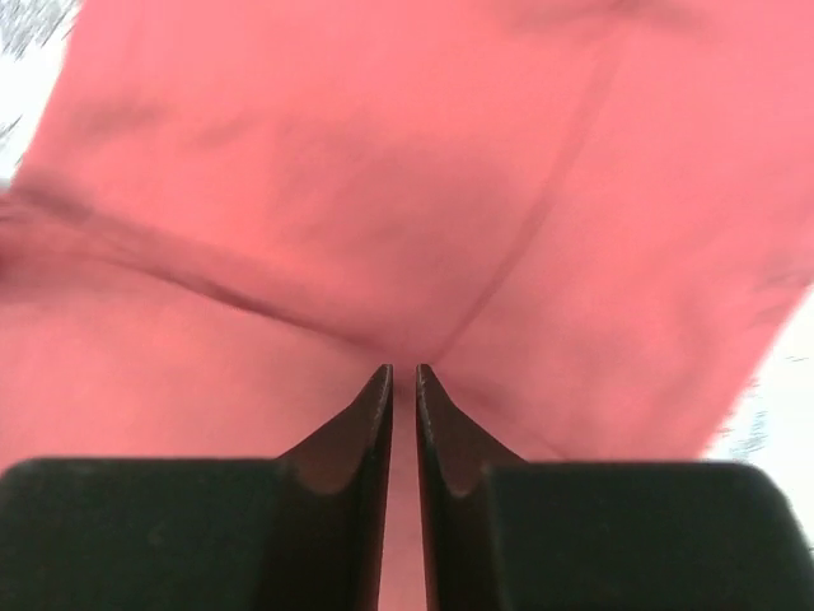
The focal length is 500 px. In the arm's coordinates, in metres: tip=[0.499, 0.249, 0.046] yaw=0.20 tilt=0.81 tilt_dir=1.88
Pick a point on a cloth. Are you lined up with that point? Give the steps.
Cloth: at (543, 200)
Spot straight below the gripper: (412, 360)
Gap right in the picture ≈ 0.044 m
Gap up in the picture ≈ 0.055 m
Picture right, in the arm's axes = (cos(yaw), sin(yaw)) = (cos(0.20), sin(0.20)) = (0.980, 0.199)
Picture up, in the arm's axes = (-sin(yaw), cos(yaw)) = (-0.199, 0.980)
Move = gap right × picture right + gap up × picture up = 0.044 × (0.980, 0.199) + 0.055 × (-0.199, 0.980) = (0.032, 0.063) m
Target = tip + move = (0.499, 0.249) + (0.032, 0.063) = (0.531, 0.312) m
Length of the move = √(0.032² + 0.063²) = 0.071 m
Lined up (within 0.02 m)? 0.071 ≥ 0.02, so no
